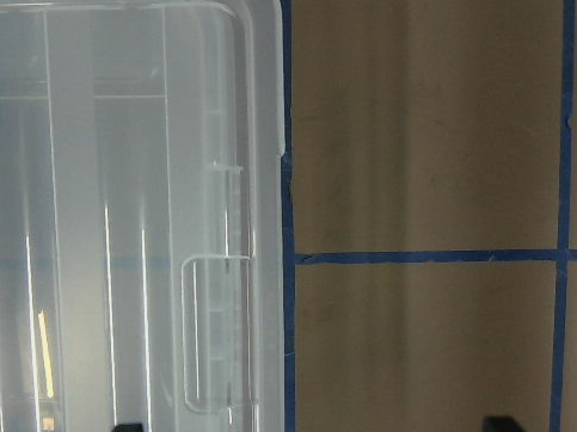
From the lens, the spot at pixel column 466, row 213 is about 48 centimeters away.
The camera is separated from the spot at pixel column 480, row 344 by 49 centimeters.
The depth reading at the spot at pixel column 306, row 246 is 48 centimeters.
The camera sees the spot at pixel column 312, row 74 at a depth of 47 centimeters.
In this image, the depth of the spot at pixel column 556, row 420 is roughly 50 centimeters.
